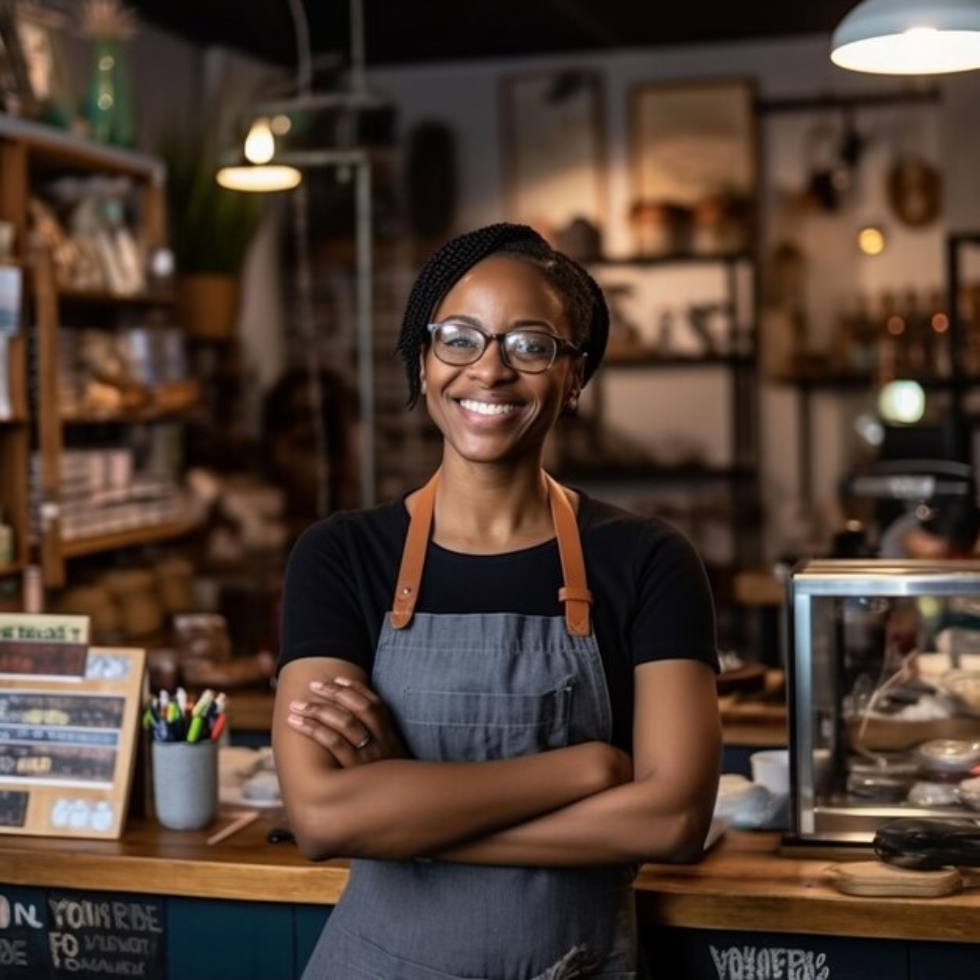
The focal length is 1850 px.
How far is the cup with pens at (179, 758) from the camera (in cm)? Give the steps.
Edges: (181, 688), (181, 830)
Physical size ~ 22.4 cm
Size in the image = 830 - 688 = 142 px
Distance = focal length * physical size / size in the image = 1850 * 22.4 / 142 = 291.8 cm
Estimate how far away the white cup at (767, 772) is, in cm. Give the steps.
Edges: (777, 749), (778, 796)
Physical size ~ 7.6 cm
Size in the image = sqrt((778 - 777)**2 + (796 - 749)**2) = 47 px
Distance = focal length * physical size / size in the image = 1850 * 7.6 / 47 = 299.1 cm
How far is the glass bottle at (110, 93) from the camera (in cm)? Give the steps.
Edges: (110, 40), (110, 144)
Physical size ~ 34.8 cm
Size in the image = 144 - 40 = 104 px
Distance = focal length * physical size / size in the image = 1850 * 34.8 / 104 = 619.0 cm
